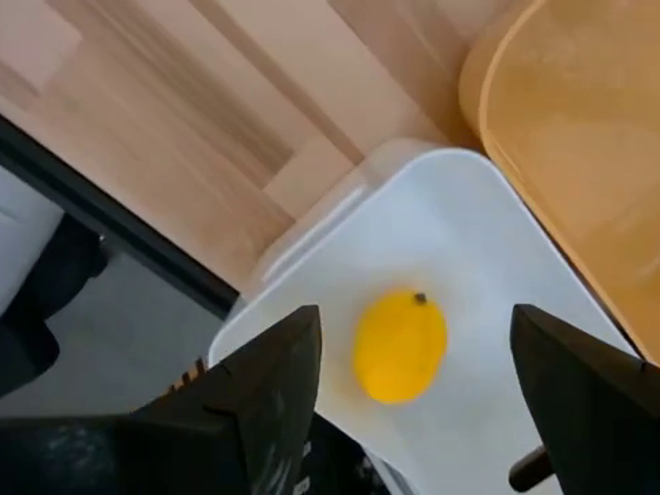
What would you say the width of the lemon is in millimetres? No need to be exact. Tell me briefly.
Best guess: 52mm.

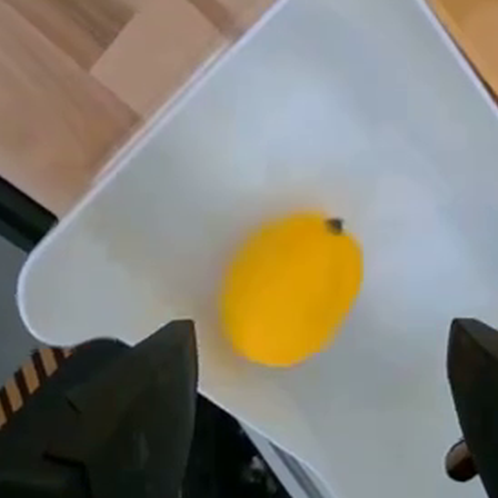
What would you say the width of the yellow lemon is in millimetres? No need to be exact. Tell me briefly.
Best guess: 51mm.

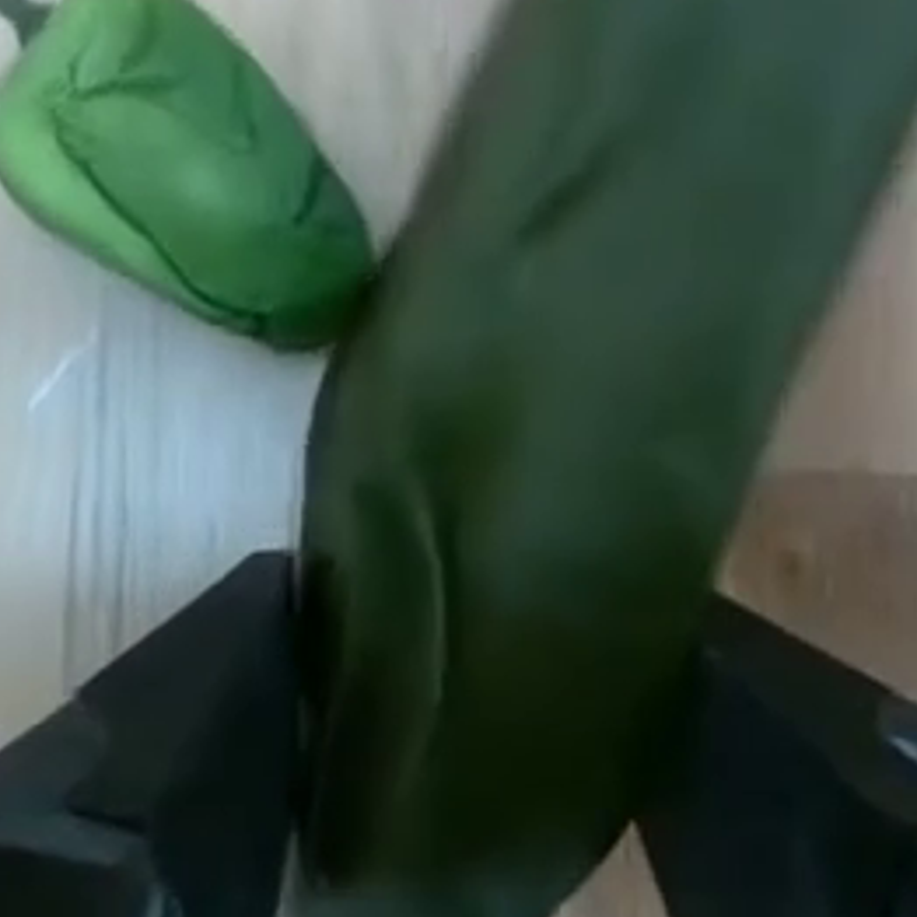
What would you say the width of the small green pepper is in millimetres? No need to be exact. Tell me briefly.
Best guess: 24mm.

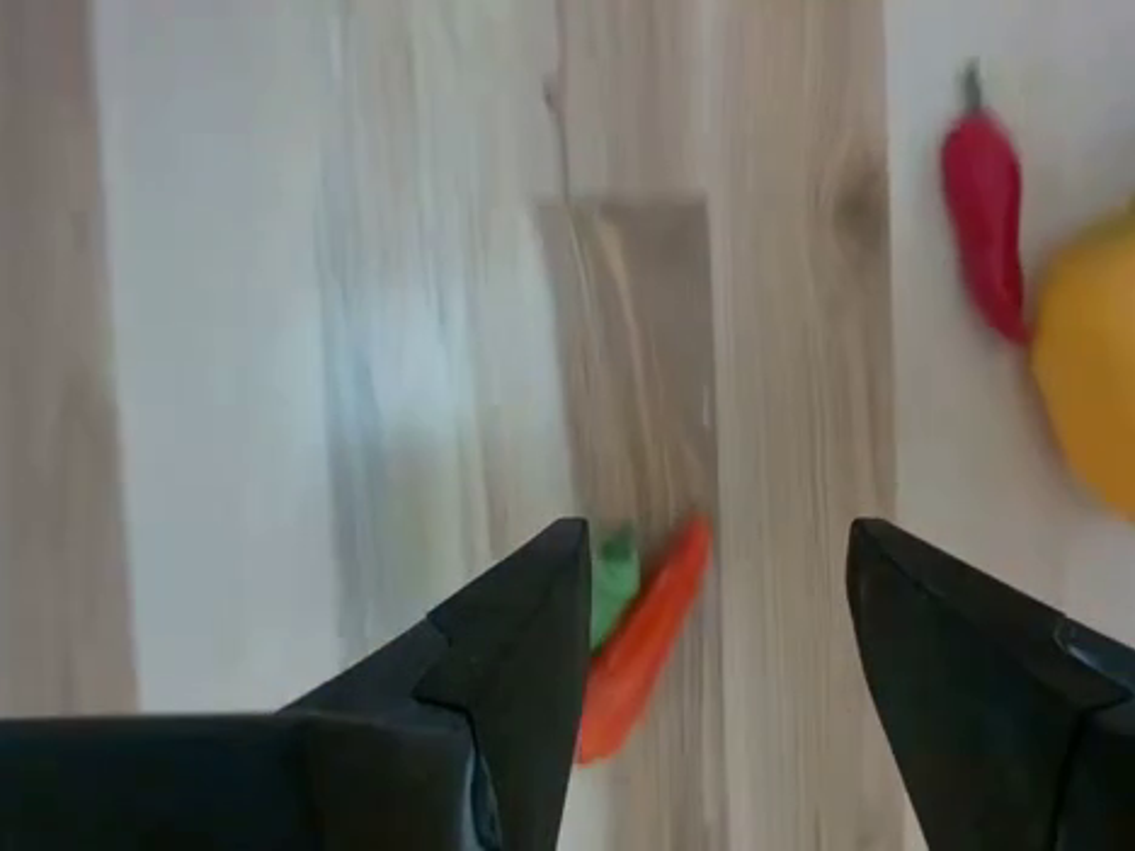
What would you say the width of the red chili at (x=985, y=219) is in millimetres? No need to be exact. Tell me briefly.
Best guess: 16mm.

